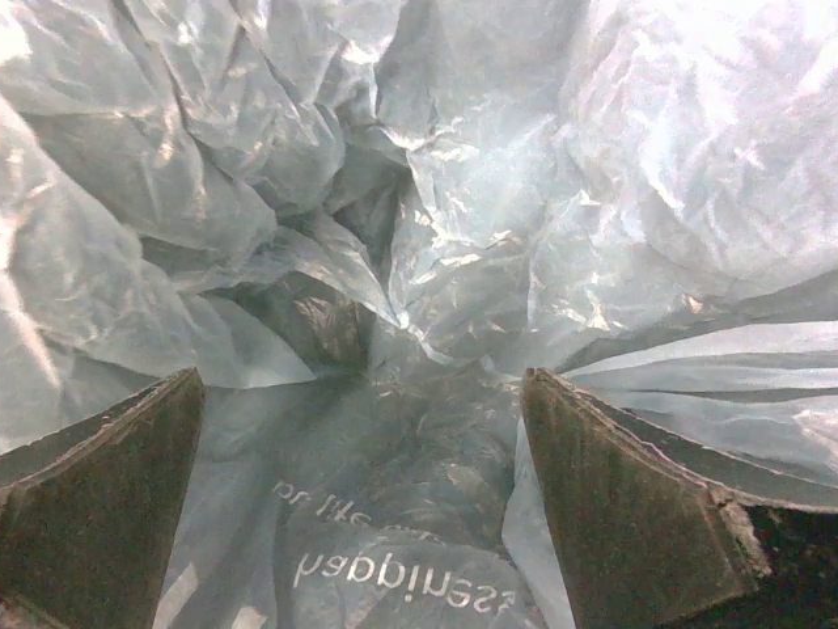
Question: Would the gripper still be short of the bag at [206, 159] after advancing 0.05 metres in the direction it points? Return JSON.
Answer: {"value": false}

Question: Give the horizontal offset in the image from the fingertips to the bag at [206, 159]. (Unit: m) Return JSON. Count left as positive.
Answer: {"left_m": 0.039}

